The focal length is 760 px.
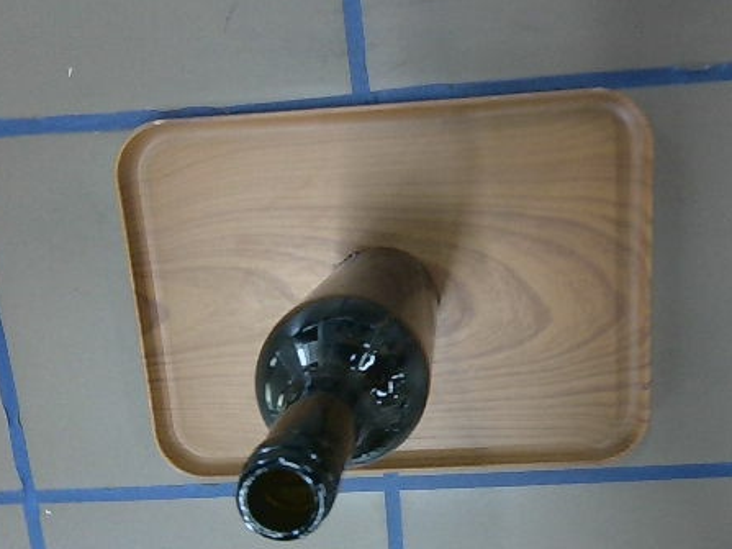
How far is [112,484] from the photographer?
513 mm

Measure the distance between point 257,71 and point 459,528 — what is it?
0.31m

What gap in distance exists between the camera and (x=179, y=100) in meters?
0.46

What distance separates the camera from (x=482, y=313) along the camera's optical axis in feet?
1.50

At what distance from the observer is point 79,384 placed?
501mm

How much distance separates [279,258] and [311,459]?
0.24m

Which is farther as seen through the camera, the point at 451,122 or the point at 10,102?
the point at 10,102

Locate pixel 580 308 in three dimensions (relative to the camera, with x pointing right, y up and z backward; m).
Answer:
(0.130, -0.021, -0.450)

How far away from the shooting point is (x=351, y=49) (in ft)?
1.44

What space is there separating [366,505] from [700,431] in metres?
0.22

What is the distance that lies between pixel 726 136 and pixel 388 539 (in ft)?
1.07

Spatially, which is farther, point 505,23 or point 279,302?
point 279,302

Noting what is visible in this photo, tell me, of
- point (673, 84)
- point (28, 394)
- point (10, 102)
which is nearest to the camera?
point (673, 84)

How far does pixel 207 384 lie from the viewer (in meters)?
0.49

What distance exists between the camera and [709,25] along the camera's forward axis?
412 mm

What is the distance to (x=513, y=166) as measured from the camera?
1.438 ft

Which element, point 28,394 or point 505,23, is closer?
point 505,23

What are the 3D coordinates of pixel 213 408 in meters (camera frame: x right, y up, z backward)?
(-0.097, -0.086, -0.492)

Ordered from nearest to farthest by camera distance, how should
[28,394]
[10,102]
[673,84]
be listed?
[673,84], [10,102], [28,394]

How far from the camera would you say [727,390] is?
1.482 feet

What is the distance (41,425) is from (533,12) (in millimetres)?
399

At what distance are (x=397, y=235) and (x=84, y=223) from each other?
0.626 feet

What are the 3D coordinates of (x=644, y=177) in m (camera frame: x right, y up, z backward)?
(0.160, 0.056, -0.428)
